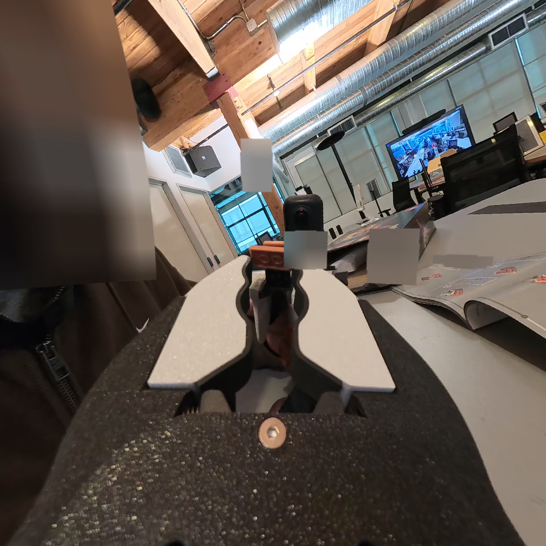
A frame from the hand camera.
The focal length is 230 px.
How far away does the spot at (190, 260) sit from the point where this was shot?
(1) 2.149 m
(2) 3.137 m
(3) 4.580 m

2

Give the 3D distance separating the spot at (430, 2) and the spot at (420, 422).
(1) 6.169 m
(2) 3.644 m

1

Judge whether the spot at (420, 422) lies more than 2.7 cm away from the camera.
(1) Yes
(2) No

1

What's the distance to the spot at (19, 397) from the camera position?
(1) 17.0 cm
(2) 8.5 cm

1

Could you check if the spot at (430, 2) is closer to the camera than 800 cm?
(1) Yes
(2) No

1

